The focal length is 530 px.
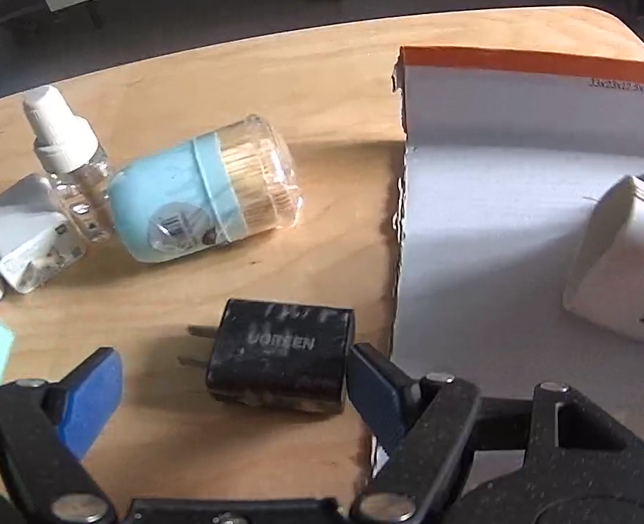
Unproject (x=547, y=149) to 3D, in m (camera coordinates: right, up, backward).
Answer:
(0.109, 0.051, -0.231)

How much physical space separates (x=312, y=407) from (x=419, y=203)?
0.332ft

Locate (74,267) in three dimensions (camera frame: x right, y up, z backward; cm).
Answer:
(-11.3, -0.4, -22.4)

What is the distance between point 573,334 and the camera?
0.575ft

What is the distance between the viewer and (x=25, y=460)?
0.06m

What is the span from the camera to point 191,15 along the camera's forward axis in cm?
119.2

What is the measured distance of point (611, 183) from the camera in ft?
0.70

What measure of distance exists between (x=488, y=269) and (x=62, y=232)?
0.18 m

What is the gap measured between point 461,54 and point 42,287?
21.5 cm

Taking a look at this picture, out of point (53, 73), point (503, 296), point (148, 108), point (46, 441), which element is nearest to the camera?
point (46, 441)

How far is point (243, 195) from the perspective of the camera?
0.636 ft

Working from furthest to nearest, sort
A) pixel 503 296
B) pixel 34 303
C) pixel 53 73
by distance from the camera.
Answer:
pixel 53 73, pixel 34 303, pixel 503 296

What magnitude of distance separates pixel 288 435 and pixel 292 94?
0.19 m

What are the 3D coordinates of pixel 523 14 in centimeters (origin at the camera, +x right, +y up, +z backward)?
(14.8, 16.7, -32.2)

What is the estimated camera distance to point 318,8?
112.3 centimetres

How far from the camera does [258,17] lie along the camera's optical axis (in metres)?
1.14

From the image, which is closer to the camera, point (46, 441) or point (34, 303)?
point (46, 441)

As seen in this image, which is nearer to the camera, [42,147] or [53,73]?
[42,147]

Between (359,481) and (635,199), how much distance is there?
0.12 metres

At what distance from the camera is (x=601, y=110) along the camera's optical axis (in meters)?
0.21

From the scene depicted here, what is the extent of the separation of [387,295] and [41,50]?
4.676 ft

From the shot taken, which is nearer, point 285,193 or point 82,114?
point 285,193

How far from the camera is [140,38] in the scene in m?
1.15
